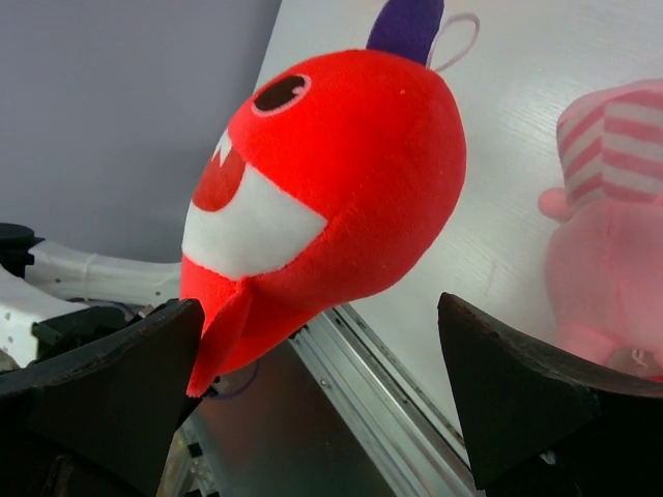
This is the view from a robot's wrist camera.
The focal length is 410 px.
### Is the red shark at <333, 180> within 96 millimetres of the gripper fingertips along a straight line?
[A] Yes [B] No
A

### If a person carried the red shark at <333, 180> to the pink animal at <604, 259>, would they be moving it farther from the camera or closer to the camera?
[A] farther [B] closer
A

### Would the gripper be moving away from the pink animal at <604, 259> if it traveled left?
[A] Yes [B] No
A

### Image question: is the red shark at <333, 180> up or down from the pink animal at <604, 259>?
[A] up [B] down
A

